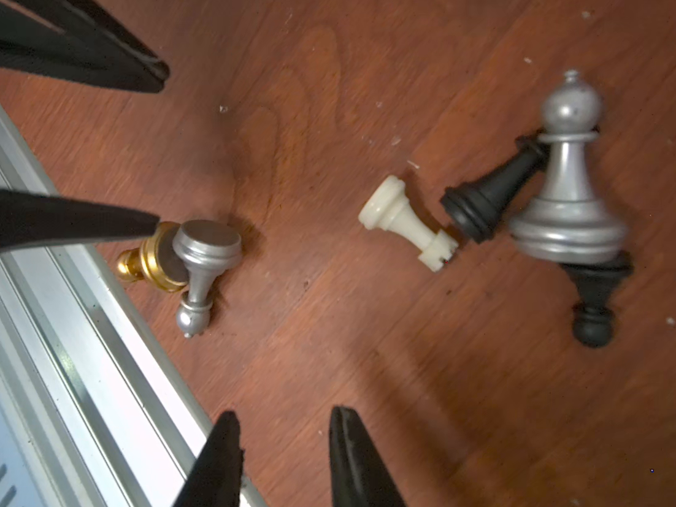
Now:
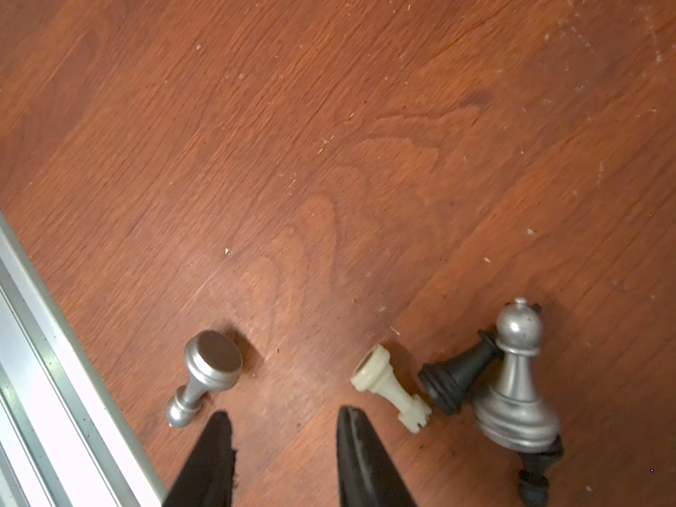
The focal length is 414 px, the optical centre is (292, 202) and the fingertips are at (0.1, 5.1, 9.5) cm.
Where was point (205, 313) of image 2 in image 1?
[202, 179]
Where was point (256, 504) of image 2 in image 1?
[263, 371]
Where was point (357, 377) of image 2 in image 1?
[365, 209]
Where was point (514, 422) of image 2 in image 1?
[563, 226]
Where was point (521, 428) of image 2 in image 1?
[572, 232]
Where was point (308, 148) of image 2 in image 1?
out of view
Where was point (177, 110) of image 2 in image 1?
out of view
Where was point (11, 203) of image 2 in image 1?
[13, 101]
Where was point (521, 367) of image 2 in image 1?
[573, 159]
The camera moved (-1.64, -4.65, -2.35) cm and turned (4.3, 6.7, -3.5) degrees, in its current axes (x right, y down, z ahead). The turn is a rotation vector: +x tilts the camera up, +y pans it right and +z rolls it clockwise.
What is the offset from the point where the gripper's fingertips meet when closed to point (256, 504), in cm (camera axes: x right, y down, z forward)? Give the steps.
Same point in image 1: (263, 371)
Lens distortion: small, but non-square pixels can throw off triangulation
Depth ≈ 16.5 cm
Right of the camera ≈ -1.4 cm
Down from the camera ≈ 11.3 cm
Offset = (right, down, depth) − fingertips = (-1.4, 11.3, 16.5) − (0.1, 5.1, 9.5) = (-1.5, 6.2, 7.0) cm
Between the fingers? no
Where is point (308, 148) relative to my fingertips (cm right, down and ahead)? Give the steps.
Same point in image 1: out of view, so can't triangulate
Depth ≈ 18.8 cm
Right of the camera ≈ 0.7 cm
Down from the camera ≈ -2.3 cm
Offset = (right, down, depth) − fingertips = (0.7, -2.3, 18.8) − (0.1, 5.1, 9.5) = (0.6, -7.4, 9.3) cm
Between the fingers? no
